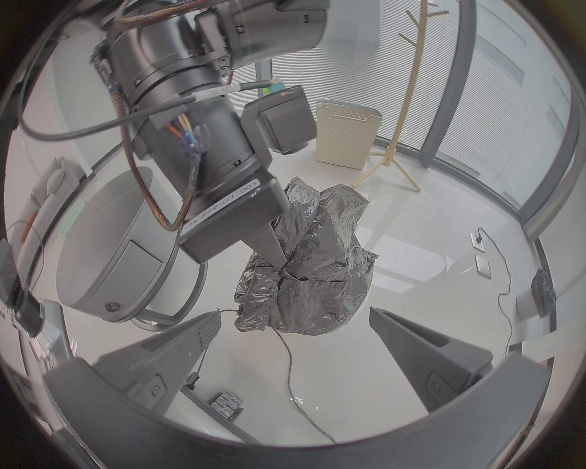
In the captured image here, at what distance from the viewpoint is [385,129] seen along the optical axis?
1.060m

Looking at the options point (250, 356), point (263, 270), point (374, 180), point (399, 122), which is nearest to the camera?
point (263, 270)

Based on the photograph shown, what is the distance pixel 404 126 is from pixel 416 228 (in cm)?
94.9

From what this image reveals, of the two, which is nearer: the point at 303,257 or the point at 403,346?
the point at 403,346

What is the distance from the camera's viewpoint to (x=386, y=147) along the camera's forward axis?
1114mm

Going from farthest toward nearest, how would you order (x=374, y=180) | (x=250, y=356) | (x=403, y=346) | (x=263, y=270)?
1. (x=374, y=180)
2. (x=250, y=356)
3. (x=263, y=270)
4. (x=403, y=346)

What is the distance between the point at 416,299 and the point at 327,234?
1.941 ft

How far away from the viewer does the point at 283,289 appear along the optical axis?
0.501 ft

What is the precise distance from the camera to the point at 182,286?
1.689 ft

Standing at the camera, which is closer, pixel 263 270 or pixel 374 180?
pixel 263 270

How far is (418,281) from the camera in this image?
1.676 feet

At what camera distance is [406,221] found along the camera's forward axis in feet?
2.244

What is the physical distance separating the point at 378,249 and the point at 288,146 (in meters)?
0.635

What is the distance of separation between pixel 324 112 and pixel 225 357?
1137mm

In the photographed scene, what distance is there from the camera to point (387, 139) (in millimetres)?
1104

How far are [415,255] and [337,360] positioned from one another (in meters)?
0.527

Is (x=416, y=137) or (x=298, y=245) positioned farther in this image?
(x=416, y=137)

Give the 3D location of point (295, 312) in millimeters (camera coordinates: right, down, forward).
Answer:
(2, 80, 150)

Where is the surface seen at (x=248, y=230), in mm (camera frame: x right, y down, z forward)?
(-19, -1, 67)

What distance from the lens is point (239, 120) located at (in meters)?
0.070

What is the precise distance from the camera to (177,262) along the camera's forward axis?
57.4 centimetres

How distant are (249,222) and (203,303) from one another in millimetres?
580

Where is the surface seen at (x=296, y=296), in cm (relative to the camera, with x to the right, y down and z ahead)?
(0.3, 6.3, 15.1)
